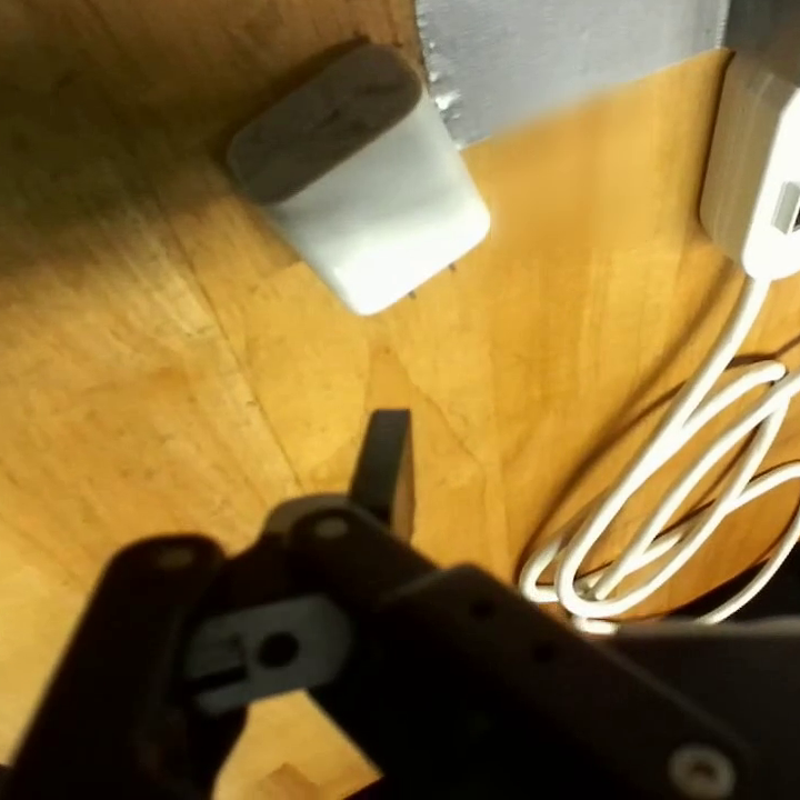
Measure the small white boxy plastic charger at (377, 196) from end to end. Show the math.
Physical size ≈ 4.8 cm
Edge pixels: (300, 89), (433, 274)
Size in pixels = √((433 - 300)² + (274 - 89)²) = 228 px
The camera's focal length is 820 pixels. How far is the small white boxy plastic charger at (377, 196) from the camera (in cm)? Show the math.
Distance = focal length · physical size / size in pixels = 820 · 4.8 / 228 = 17.3 cm
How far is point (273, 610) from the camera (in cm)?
11.1
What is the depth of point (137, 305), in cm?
19.2
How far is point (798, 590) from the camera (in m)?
0.753
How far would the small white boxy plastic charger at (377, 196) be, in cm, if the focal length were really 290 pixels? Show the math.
Distance = focal length · physical size / size in pixels = 290 · 4.8 / 228 = 6.1 cm
